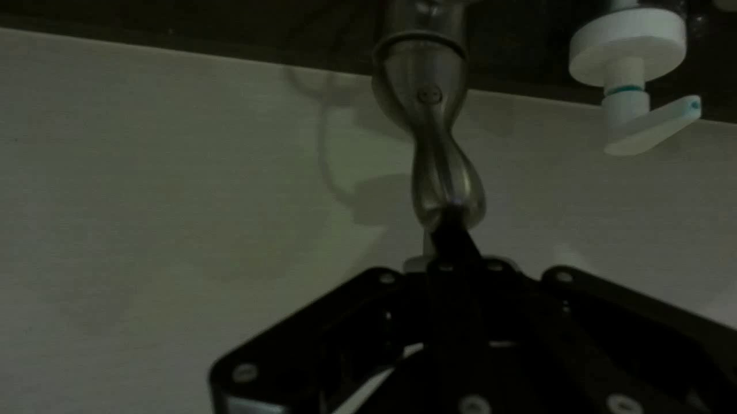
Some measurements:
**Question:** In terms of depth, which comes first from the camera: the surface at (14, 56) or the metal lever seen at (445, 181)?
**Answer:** metal lever seen at (445, 181)

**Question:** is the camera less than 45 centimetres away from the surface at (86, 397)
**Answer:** Yes

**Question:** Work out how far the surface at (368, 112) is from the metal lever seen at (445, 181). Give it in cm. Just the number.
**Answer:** 18.5

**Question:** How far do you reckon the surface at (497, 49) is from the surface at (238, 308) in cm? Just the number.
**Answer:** 26.6

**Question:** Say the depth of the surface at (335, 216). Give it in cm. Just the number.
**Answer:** 33.2

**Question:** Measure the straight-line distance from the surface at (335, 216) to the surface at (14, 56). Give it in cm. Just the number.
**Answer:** 27.0

